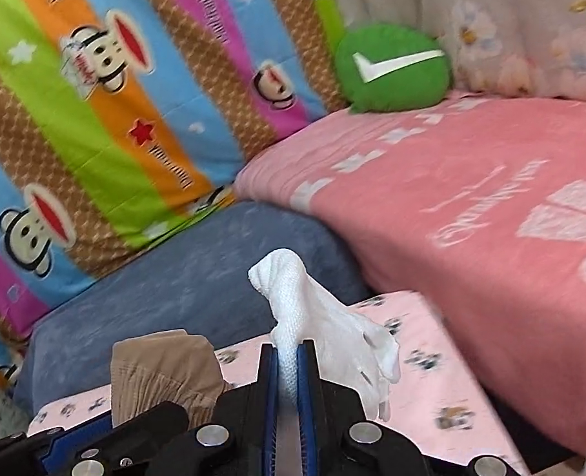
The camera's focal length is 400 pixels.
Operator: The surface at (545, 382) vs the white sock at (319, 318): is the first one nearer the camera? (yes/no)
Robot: No
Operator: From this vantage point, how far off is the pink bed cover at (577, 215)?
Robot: 428 millimeters
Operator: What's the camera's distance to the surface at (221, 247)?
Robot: 878 millimeters
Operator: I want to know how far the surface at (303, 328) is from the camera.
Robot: 128 millimeters
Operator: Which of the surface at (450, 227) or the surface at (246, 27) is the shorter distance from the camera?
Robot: The surface at (450, 227)
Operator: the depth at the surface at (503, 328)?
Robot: 433 millimeters
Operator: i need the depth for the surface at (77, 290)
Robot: 906 millimeters
